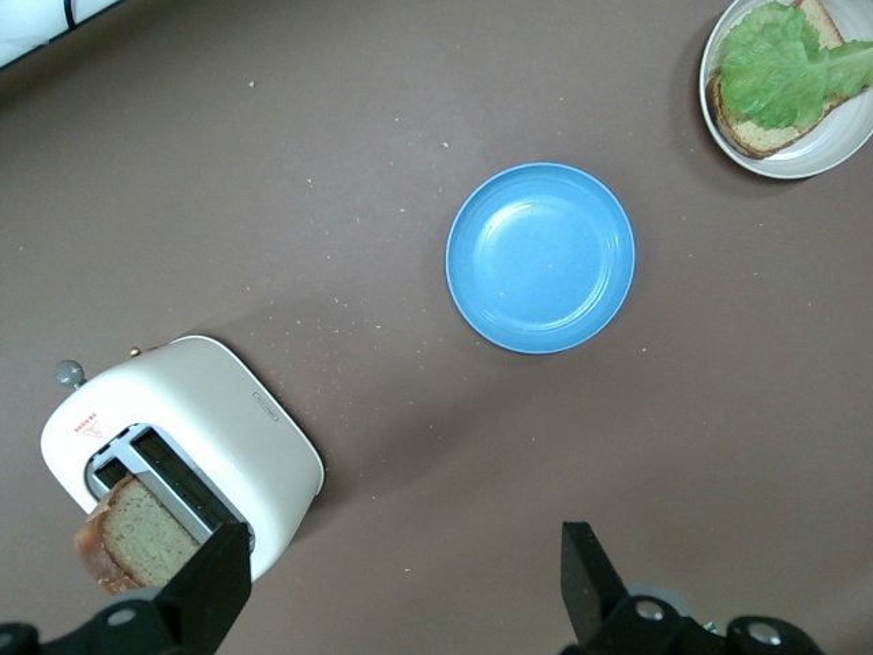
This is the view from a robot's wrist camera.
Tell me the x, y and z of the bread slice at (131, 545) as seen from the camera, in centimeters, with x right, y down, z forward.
(-23.6, 16.1, 39.9)

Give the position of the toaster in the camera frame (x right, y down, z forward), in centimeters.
(-21.6, 6.9, 43.7)

